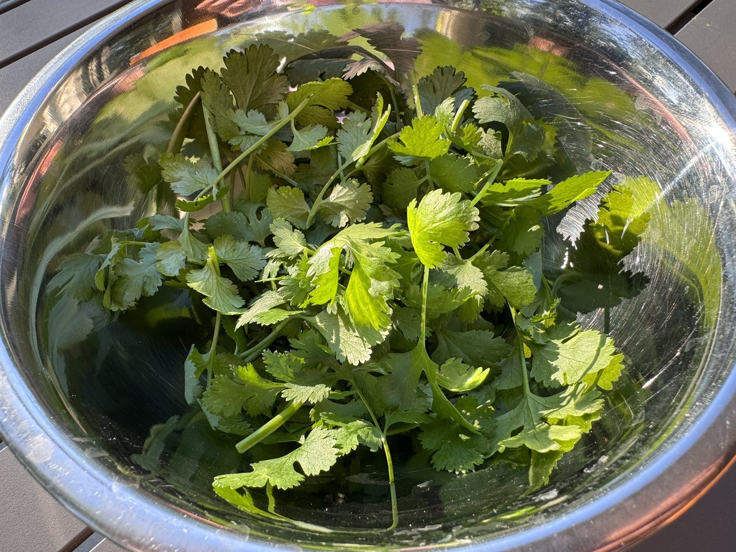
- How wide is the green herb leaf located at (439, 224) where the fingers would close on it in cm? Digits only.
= 1.9
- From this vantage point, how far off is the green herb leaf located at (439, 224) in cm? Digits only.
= 23.4
